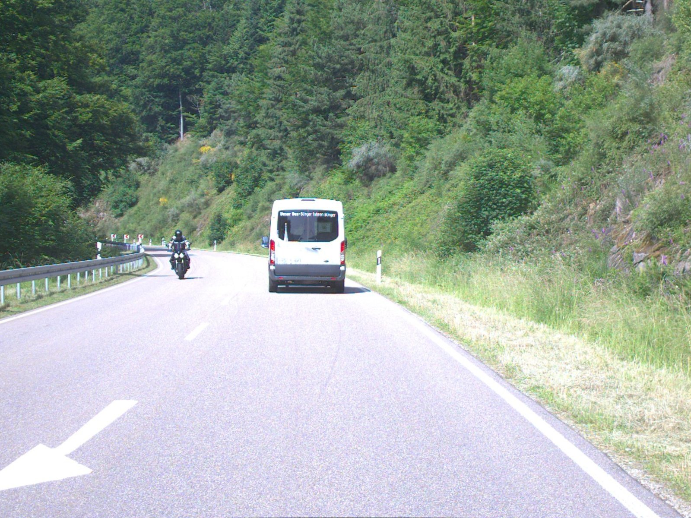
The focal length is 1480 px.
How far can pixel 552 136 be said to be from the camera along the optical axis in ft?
208

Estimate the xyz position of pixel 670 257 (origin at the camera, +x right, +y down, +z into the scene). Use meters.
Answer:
(6.79, -0.04, 30.94)

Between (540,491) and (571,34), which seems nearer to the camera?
(540,491)

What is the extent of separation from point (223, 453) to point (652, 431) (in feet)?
11.6

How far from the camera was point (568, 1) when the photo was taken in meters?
75.9

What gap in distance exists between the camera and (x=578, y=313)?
23795 millimetres

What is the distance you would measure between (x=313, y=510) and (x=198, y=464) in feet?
5.68

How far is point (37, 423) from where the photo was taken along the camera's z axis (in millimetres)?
11875

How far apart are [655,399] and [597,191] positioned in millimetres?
33325

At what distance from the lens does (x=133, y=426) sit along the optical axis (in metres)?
11.8

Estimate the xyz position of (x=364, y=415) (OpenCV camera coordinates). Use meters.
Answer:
(0.16, 1.32, 12.53)

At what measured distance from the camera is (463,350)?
64.0ft

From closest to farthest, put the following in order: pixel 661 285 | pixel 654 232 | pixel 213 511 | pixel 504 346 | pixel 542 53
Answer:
1. pixel 213 511
2. pixel 504 346
3. pixel 661 285
4. pixel 654 232
5. pixel 542 53

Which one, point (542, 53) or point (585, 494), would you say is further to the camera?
point (542, 53)

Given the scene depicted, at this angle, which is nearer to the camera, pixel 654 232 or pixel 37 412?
pixel 37 412

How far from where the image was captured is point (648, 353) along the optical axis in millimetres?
18546

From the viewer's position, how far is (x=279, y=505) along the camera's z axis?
8325mm

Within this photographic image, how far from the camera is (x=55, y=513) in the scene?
320 inches

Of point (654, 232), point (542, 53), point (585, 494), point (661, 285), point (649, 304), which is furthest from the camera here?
point (542, 53)

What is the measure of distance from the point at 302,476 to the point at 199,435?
194cm

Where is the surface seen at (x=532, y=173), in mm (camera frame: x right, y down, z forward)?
(6542, -2967, 51672)

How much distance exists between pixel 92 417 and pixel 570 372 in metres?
5.67

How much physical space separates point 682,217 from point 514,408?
1896 cm
